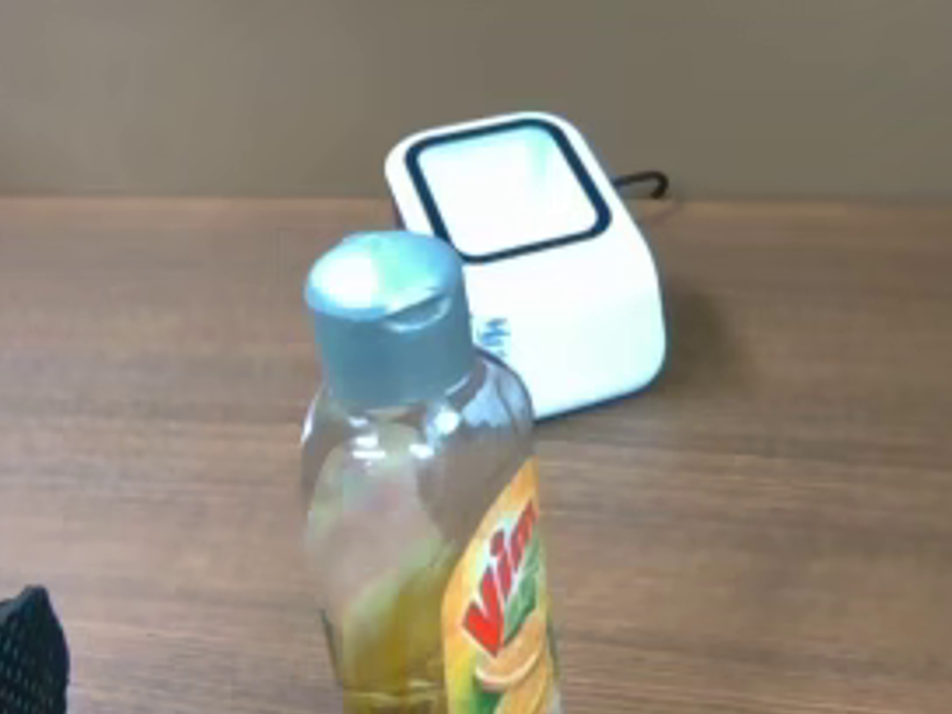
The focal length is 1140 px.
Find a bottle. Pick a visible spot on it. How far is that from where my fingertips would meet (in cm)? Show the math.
Where the fingertips would meet: at (609, 659), depth: about 9.5 cm
Bottle: at (425, 537), depth: about 22.9 cm
Ahead = object depth - fingertip depth = 22.9 - 9.5 = 13.4 cm
Right of the fingertips: about -3.7 cm
Down from the fingertips: about 2.5 cm
Straight-line distance = sqrt(ahead^2 + right^2 + down^2) = sqrt(13.4^2 + (-3.7)^2 + 2.5^2) = 14.1 cm
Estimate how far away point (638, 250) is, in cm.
46.2
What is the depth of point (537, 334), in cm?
44.5
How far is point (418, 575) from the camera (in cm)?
23.1
